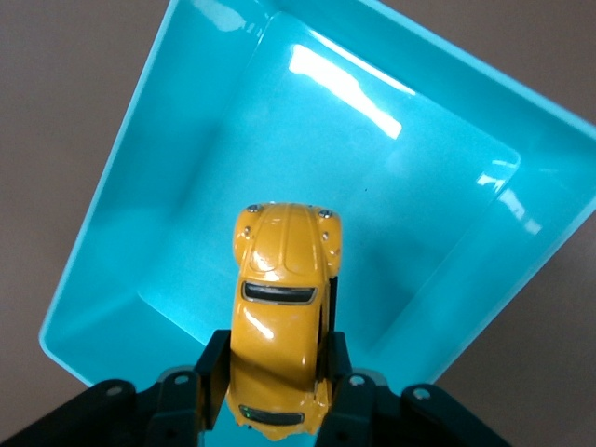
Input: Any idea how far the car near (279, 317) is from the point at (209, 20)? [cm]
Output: About 18.9cm, straight-line.
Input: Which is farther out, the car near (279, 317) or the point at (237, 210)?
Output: The point at (237, 210), it's more distant.
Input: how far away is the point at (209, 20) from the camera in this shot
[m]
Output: It's about 0.222m away.
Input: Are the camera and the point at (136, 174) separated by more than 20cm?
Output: yes
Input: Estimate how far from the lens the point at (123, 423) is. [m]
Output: It's 0.103m away.
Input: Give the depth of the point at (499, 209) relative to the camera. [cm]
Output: About 25.3cm.
